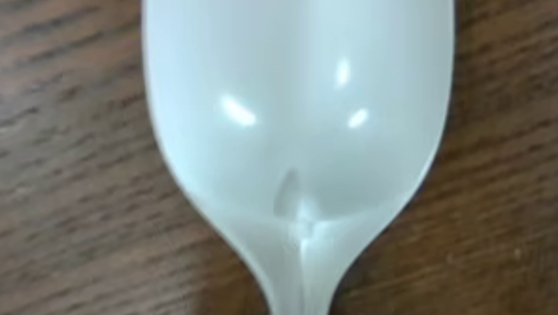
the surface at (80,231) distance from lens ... 92 millimeters.
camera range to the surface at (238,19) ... 74 millimeters.
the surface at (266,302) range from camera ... 93 millimeters.
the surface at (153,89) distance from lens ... 79 millimeters.
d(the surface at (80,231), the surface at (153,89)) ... 27 millimeters.
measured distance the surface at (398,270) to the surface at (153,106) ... 42 millimeters.
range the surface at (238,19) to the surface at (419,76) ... 23 millimeters.
